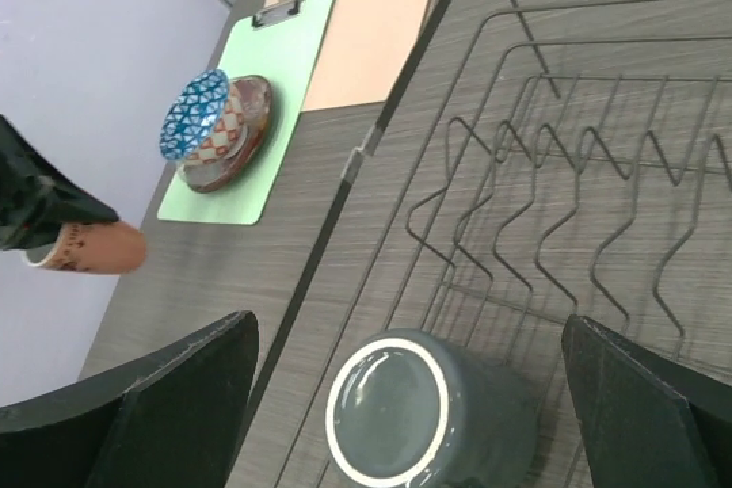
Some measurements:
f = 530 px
**If this photo were flipped vertically, which side of the mug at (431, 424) would the cup appear on, left or right?**
left

**If the cup and the mug swapped places, on which side of the cup would the mug then be in the image, left or right?**
left

**If the gripper always grabs whichever remaining object is closest to the camera, would it grab the mug earlier than the cup?**
yes

**Would the mug need a longer hook than the cup to pull it in to the camera?**
no

**If a gradient fades the image to black at its bottom edge, which of the cup or the mug would be dimmed more?**
the mug

**Sweeping upward from the bottom border of the picture, would the mug be reached after the cup?**
no

